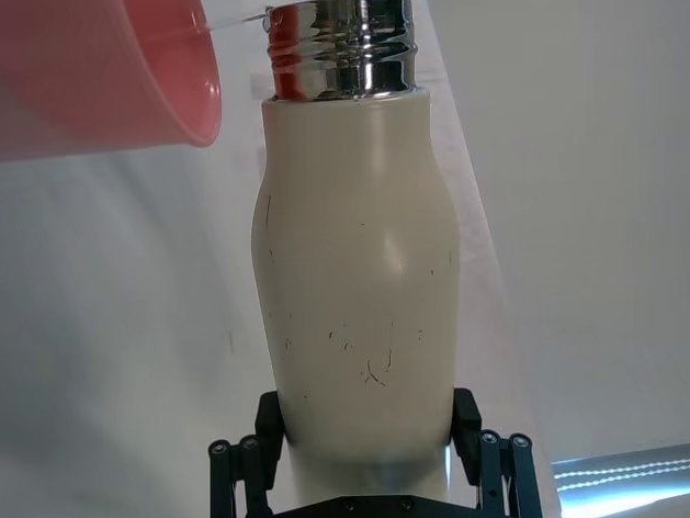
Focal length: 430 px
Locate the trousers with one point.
Can't see any trousers.
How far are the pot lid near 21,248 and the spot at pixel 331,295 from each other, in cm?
Pot lid not visible.
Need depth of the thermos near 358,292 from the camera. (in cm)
11.6
